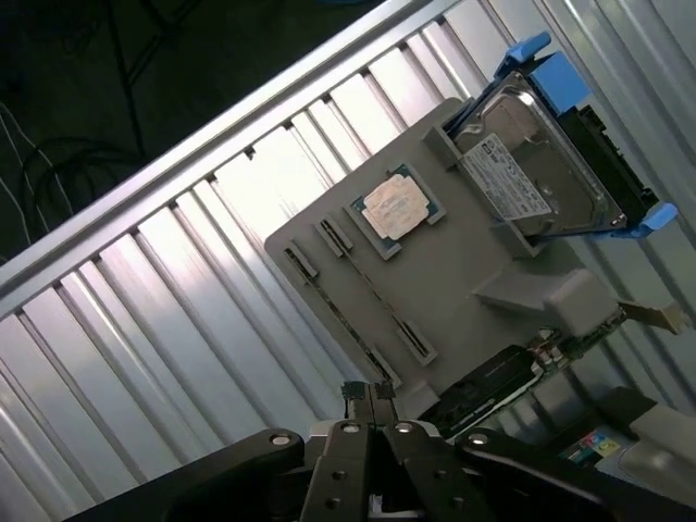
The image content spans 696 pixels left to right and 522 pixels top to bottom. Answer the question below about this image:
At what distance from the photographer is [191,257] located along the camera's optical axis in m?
0.365

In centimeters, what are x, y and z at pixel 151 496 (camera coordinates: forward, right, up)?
(7.9, -3.6, -4.3)

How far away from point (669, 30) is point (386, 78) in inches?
9.98

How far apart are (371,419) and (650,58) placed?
0.425 meters

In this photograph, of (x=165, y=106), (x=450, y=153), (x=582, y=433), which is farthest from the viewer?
(x=165, y=106)

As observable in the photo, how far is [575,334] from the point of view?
0.228m

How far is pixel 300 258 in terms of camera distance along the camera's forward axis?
336mm

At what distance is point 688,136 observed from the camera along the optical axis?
0.374 m

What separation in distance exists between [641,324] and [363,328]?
24.8cm

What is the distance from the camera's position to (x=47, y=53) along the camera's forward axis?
1.177 meters

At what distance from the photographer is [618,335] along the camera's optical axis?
14.80 inches

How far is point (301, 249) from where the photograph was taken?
357 mm

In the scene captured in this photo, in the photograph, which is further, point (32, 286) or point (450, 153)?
point (32, 286)

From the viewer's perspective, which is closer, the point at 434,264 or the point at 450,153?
the point at 450,153

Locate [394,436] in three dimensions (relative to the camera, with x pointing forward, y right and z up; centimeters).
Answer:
(10.7, 1.2, -4.3)

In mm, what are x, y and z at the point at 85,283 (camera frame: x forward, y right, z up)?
(364, -224, -15)

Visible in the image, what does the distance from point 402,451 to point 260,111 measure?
33.0 centimetres

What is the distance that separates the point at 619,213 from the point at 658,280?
8.35 inches

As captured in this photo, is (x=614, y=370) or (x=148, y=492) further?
(x=614, y=370)

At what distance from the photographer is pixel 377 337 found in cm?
35.8

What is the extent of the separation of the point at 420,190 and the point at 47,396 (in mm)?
362

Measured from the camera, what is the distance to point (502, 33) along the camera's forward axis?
372 mm

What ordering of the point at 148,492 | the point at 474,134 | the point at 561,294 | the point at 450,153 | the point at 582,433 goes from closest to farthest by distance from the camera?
the point at 148,492 < the point at 561,294 < the point at 474,134 < the point at 450,153 < the point at 582,433
